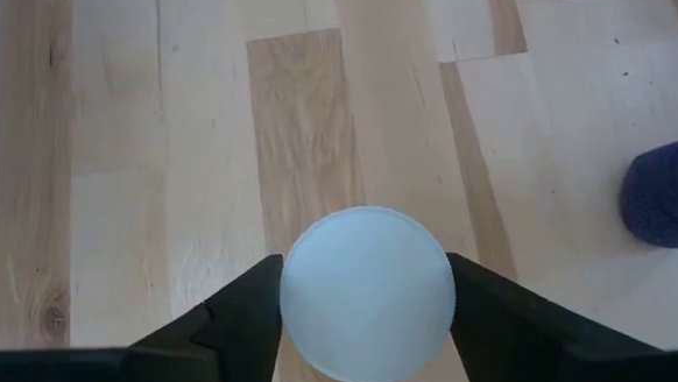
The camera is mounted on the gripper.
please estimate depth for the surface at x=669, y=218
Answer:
142 millimetres, roughly.
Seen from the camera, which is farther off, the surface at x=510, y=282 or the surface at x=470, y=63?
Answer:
The surface at x=470, y=63, I'd say.
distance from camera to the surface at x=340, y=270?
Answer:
Estimated at 98 millimetres.
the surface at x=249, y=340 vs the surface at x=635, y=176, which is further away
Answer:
the surface at x=635, y=176
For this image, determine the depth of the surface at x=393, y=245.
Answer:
The camera is 99 millimetres from the surface at x=393, y=245.
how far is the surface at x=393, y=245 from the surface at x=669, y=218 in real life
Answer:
Around 118 millimetres, point to point.
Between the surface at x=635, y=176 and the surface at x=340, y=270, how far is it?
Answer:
About 140 millimetres apart.
